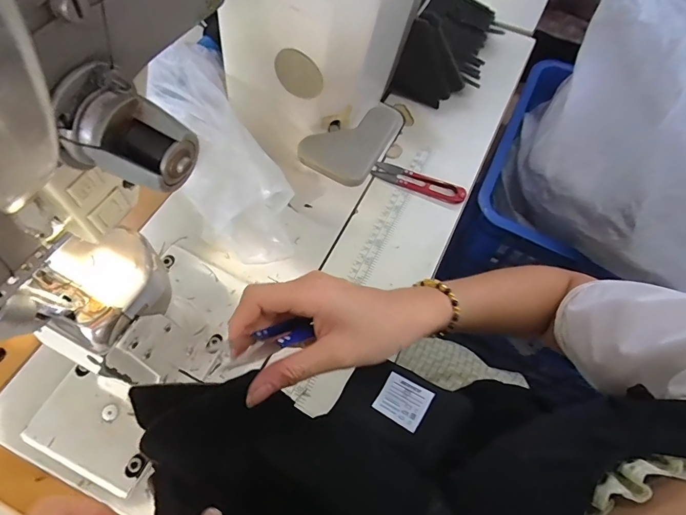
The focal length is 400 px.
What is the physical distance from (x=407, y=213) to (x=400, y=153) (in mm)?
88

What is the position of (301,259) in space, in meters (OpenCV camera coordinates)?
(-0.044, 0.002, 0.433)

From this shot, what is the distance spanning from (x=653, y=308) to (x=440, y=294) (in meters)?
0.140

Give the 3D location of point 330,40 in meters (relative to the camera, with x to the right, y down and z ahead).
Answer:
(-0.010, -0.171, 0.319)

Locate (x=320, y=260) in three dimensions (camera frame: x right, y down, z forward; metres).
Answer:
(-0.024, 0.003, 0.442)

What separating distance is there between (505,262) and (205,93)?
0.492 meters

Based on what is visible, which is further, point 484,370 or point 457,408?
point 484,370

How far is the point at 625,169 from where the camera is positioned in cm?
44.3

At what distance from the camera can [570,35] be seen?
2.837 ft

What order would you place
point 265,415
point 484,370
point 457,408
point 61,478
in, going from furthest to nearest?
point 484,370 → point 457,408 → point 61,478 → point 265,415

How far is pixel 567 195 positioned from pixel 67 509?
571mm

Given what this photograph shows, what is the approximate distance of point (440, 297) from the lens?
11.91 inches

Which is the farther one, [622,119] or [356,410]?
[622,119]

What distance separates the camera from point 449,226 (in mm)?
451

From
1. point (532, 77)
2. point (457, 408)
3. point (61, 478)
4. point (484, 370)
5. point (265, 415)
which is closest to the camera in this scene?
point (265, 415)

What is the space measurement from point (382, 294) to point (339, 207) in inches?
7.76

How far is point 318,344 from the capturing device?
0.807 feet

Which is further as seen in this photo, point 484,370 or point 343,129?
point 484,370

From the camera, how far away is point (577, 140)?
19.71 inches

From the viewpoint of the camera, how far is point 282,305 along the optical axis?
24.4 cm

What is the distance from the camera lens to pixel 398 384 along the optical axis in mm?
278

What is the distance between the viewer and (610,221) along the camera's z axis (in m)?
0.472

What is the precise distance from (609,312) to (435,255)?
17.7 cm
